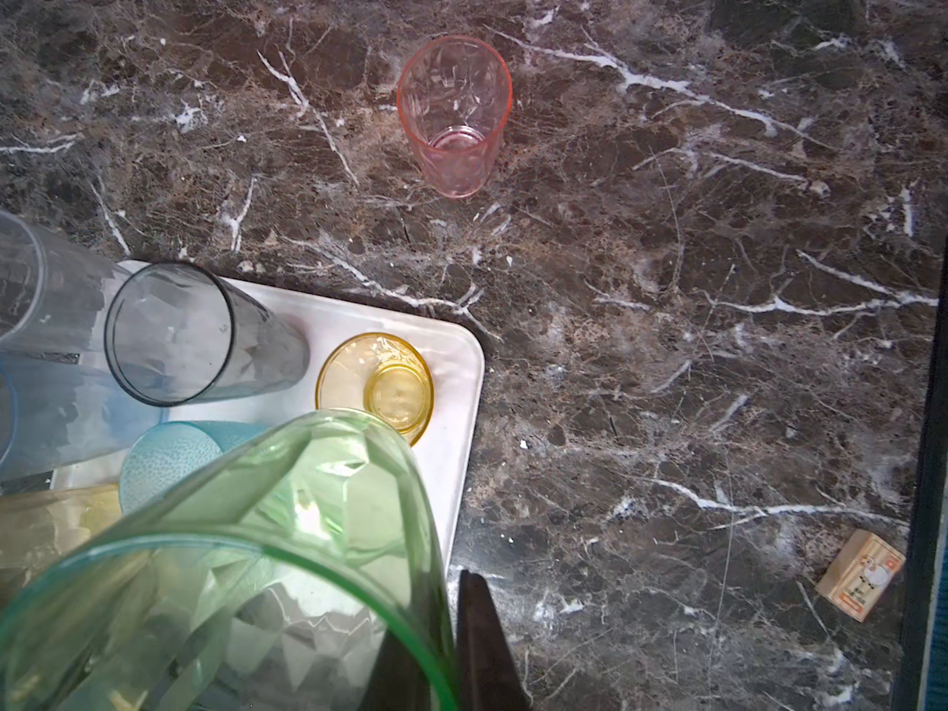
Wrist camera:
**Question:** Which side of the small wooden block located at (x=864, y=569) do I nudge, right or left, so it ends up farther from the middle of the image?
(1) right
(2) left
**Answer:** (2)

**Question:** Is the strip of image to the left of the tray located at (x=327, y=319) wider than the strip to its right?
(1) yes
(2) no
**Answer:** (2)

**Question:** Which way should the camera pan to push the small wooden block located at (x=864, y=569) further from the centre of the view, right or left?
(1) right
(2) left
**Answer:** (2)

